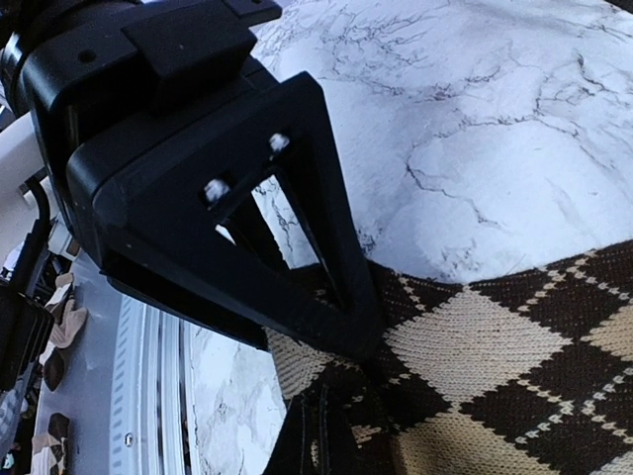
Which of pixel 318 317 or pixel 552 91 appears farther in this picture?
pixel 552 91

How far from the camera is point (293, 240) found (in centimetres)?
16.9

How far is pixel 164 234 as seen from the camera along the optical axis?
5.5cm

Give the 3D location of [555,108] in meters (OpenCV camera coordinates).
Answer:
(0.097, -0.050, 0.103)

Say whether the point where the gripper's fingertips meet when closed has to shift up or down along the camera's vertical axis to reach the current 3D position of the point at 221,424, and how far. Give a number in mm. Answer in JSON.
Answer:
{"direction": "down", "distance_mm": 37}

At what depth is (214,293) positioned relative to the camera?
6.7cm

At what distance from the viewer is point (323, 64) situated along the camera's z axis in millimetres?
255

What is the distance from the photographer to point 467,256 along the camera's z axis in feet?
0.347

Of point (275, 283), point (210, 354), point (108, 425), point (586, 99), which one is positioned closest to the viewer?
point (275, 283)

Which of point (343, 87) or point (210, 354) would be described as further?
point (343, 87)

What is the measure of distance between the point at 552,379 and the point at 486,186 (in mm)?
71

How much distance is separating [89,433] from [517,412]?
332mm

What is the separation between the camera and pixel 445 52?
16.3 cm

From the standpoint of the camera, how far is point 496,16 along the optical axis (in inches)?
5.87

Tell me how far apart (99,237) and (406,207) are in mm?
109

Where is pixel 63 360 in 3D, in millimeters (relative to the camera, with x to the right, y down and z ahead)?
(-346, 177, 373)

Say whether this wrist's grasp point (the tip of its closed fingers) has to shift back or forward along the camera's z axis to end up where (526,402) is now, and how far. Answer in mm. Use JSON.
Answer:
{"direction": "back", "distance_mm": 26}

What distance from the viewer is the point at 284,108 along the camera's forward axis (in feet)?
0.250

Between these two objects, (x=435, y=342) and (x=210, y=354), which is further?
(x=210, y=354)

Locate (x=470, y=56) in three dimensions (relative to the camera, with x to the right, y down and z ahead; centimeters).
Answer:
(8.5, -9.3, 14.8)

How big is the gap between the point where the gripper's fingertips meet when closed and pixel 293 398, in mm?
7

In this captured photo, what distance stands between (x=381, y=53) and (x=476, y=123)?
4.34 inches

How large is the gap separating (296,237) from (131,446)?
0.182 m

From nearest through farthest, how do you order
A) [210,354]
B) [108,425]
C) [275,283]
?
[275,283], [210,354], [108,425]

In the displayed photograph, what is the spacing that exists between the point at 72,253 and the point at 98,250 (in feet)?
2.491

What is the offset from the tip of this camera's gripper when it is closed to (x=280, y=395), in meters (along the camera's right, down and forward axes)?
(-0.013, 0.013, 0.034)

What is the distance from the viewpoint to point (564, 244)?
0.084 meters
